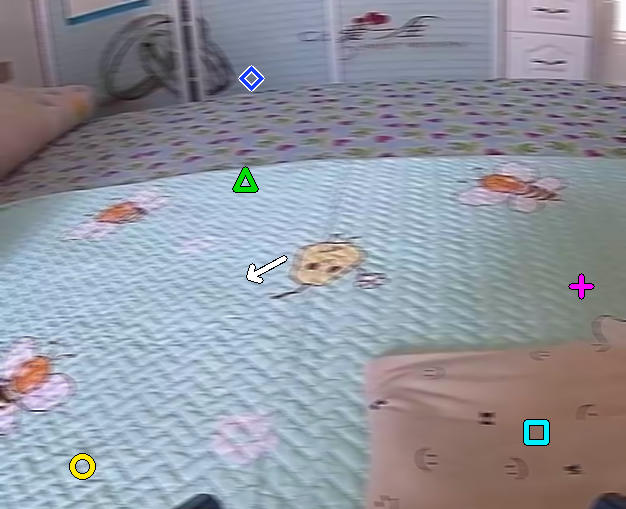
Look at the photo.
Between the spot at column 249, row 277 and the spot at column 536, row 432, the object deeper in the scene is the spot at column 249, row 277.
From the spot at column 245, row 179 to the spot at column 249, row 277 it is 0.33 m.
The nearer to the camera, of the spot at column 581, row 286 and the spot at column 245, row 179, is the spot at column 581, row 286.
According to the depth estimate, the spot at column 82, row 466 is 0.39 m from the camera.
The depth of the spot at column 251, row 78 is 2.50 m.
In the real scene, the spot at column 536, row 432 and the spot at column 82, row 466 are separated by 0.33 m, point to point.
